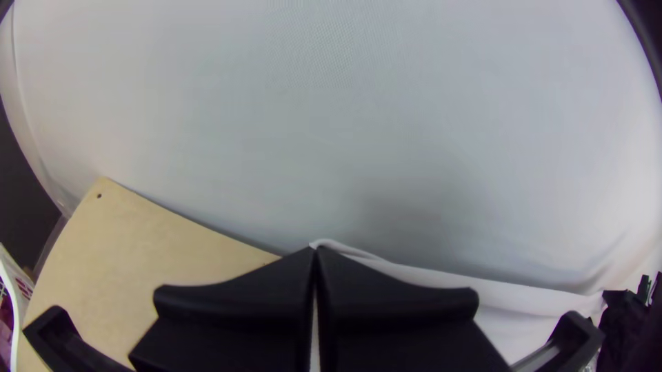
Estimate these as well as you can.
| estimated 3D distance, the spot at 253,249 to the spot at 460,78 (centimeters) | 22.1 |
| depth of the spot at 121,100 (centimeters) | 14.6 |
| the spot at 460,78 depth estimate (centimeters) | 10.6 |
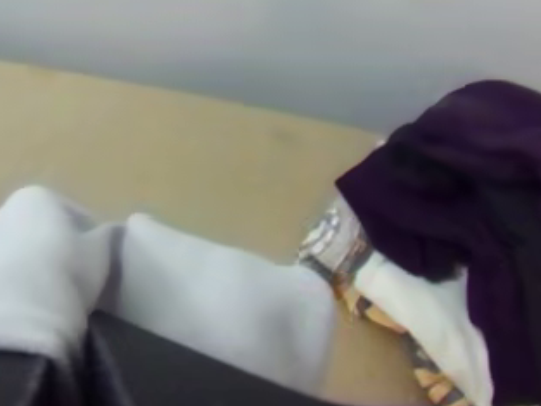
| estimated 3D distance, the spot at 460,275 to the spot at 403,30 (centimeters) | 31.4 |
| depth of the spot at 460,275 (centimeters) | 47.2 |
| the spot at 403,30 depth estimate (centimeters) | 66.0 |
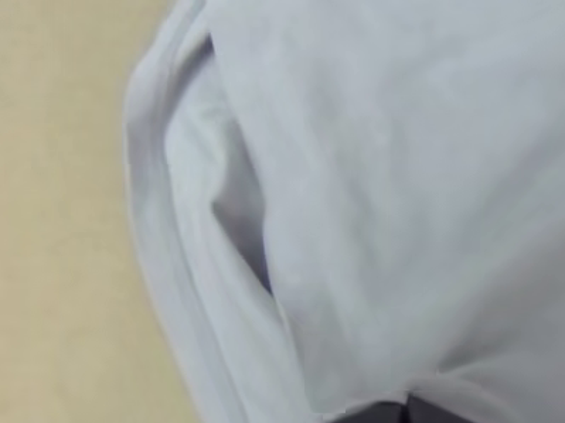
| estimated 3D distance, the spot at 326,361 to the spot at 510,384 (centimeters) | 7.1 |
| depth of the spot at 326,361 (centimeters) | 17.2 |
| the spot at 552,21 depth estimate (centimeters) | 20.1 |
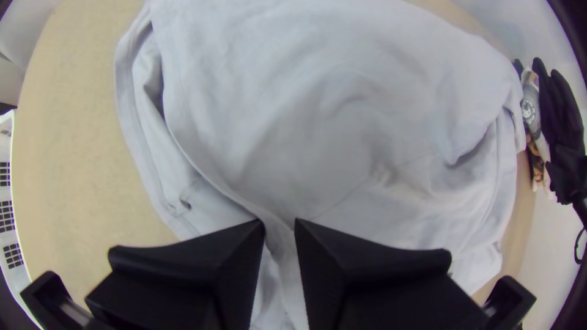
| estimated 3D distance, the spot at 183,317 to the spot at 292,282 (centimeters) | 14.6 |
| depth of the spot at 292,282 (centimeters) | 15.8 |
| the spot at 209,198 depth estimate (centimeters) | 15.2 |
